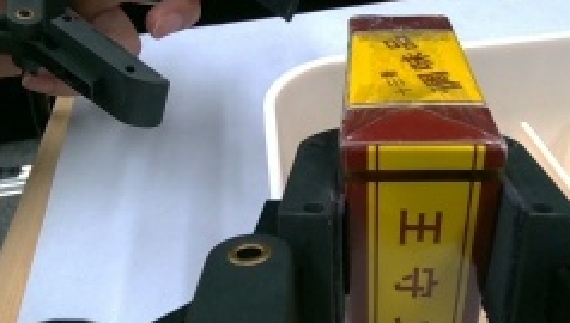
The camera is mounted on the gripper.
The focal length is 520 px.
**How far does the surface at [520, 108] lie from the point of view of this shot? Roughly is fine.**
About 0.18m.

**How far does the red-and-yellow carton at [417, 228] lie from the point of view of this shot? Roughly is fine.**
About 0.08m.

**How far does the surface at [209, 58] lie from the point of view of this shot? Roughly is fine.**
About 0.37m.

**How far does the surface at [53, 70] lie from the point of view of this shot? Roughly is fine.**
About 0.19m.

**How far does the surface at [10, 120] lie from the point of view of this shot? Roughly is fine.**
About 1.48m.

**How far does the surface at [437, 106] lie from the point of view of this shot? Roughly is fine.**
About 0.09m.

